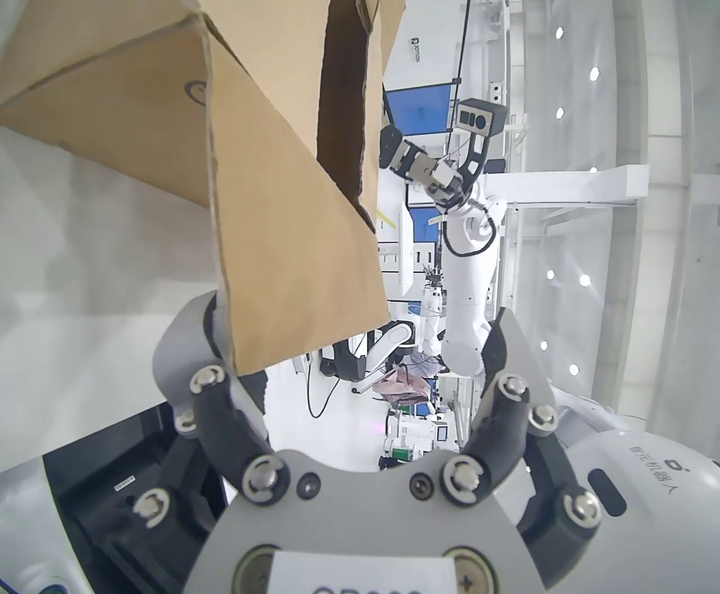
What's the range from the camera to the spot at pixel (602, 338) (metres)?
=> Approximately 7.097 m.
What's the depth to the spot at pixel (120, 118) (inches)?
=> Approximately 5.5 in.
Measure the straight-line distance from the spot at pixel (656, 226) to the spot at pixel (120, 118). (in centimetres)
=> Approximately 863.8 cm.
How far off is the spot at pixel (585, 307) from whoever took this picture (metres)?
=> Approximately 7.352 m.
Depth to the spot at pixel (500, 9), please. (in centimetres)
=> Approximately 566.5 cm.
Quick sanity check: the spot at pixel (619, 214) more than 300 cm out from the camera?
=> Yes.
